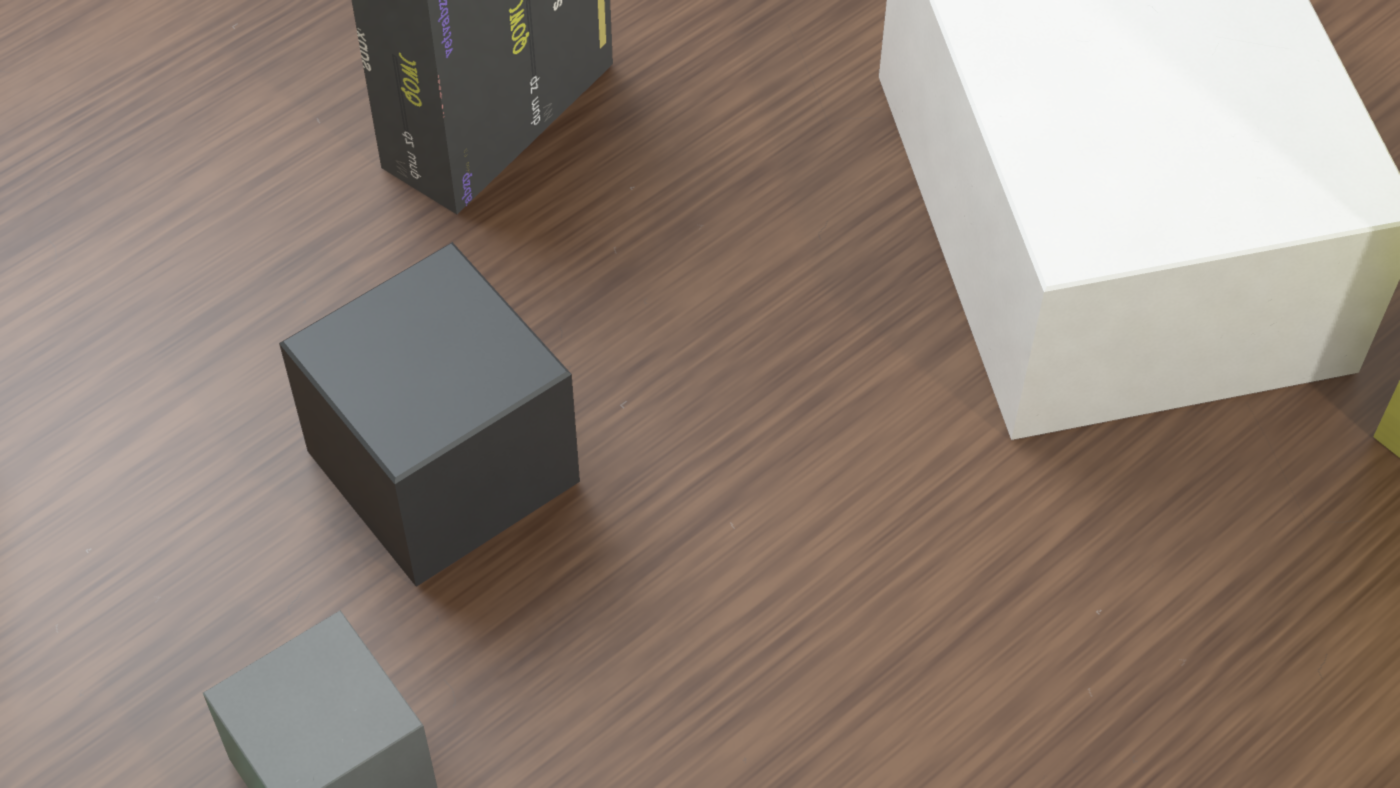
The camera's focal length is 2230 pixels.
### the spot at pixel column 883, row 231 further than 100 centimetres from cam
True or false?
false

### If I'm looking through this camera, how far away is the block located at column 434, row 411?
around 49.3 centimetres

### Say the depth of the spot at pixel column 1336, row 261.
around 51.1 centimetres

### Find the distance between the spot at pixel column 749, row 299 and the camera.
around 56.9 centimetres

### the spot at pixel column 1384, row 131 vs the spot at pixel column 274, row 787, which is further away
the spot at pixel column 1384, row 131

